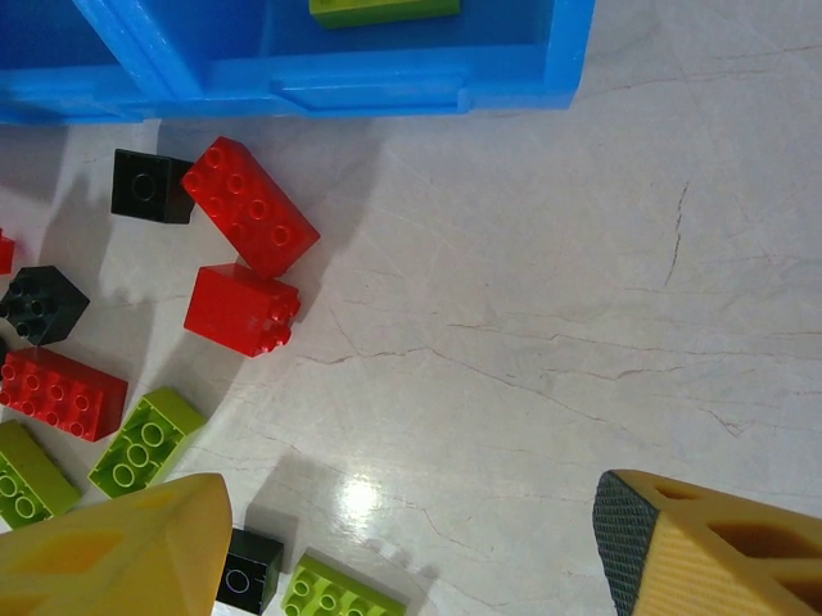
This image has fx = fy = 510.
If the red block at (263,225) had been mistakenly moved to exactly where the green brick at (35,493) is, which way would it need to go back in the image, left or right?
right
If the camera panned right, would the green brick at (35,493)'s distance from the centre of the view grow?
yes
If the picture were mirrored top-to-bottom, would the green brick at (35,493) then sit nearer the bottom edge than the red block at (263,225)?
no
